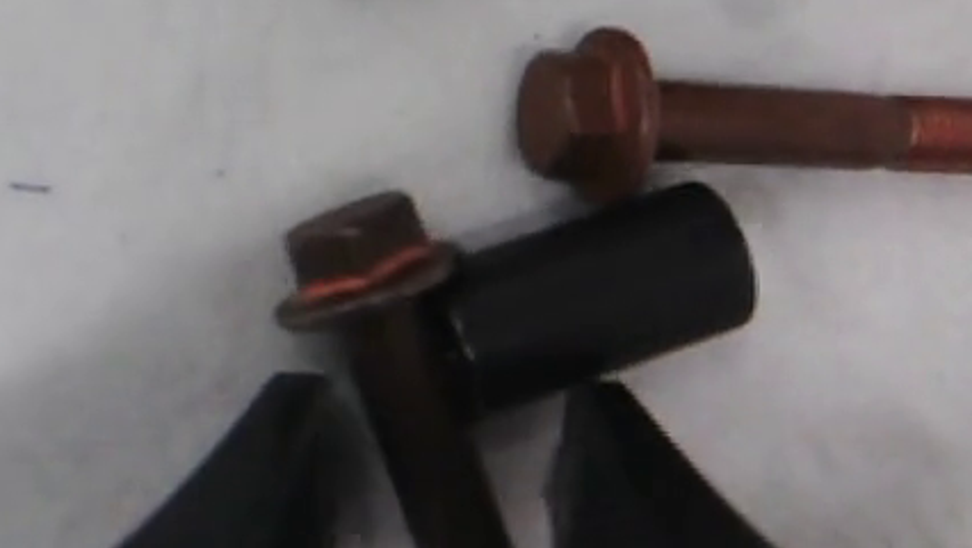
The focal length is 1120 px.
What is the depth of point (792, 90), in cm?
13.1
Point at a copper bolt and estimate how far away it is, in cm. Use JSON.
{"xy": [391, 345], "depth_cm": 11.4}
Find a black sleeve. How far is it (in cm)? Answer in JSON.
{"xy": [605, 300], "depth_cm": 11.9}
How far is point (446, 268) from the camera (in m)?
0.114
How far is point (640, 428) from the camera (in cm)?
10.3
